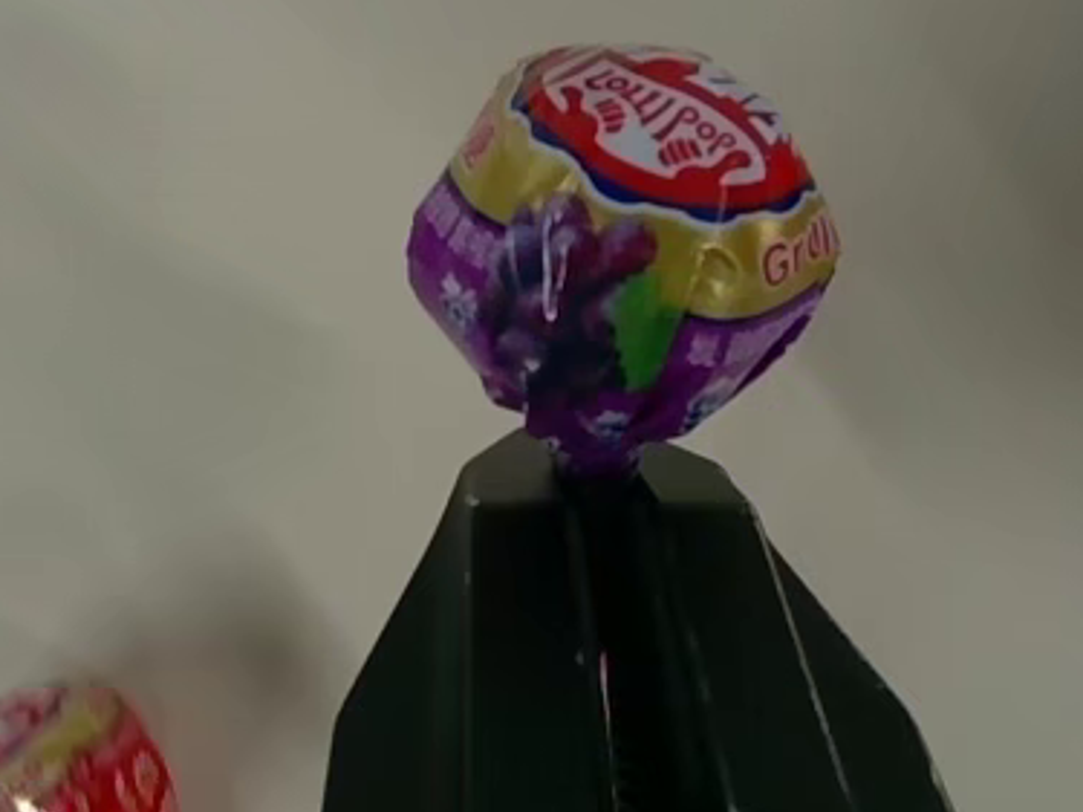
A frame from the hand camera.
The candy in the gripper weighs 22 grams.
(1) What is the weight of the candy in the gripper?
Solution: 22 grams
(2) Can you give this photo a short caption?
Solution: Wrapped lollipop at the gripper's tip
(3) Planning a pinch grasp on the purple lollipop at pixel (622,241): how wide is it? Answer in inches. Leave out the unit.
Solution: 1.1
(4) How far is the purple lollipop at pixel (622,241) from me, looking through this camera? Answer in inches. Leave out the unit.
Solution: 2.9
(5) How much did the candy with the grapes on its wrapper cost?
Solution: I can't tell its price from the photo.
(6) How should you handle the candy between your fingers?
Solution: Grip it gently but firmly by the stick end so the candy doesn't crack or slip.
